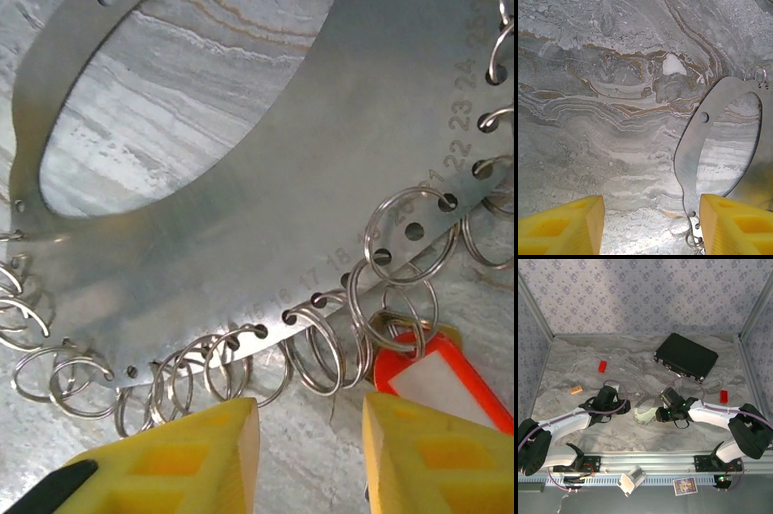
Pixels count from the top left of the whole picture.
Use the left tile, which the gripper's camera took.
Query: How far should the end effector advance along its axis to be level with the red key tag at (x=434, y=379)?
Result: roughly 0.8 cm
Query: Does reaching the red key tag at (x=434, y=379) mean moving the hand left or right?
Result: right
